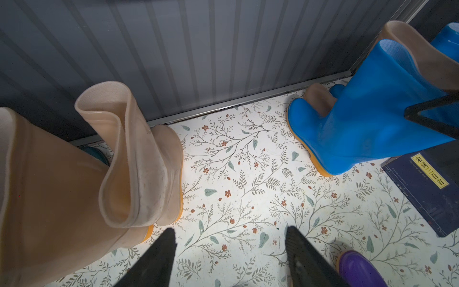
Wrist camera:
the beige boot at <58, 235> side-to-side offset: 0.17 meters to the left
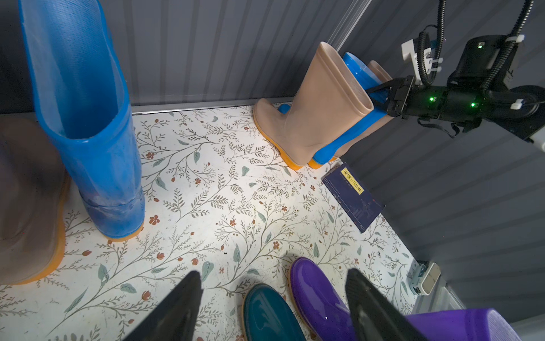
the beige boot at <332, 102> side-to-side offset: 0.13 meters to the right
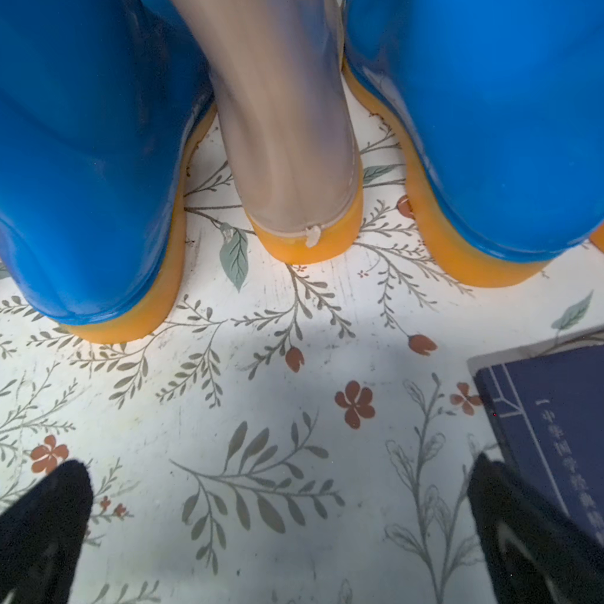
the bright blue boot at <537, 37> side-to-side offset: 0.08 meters to the right
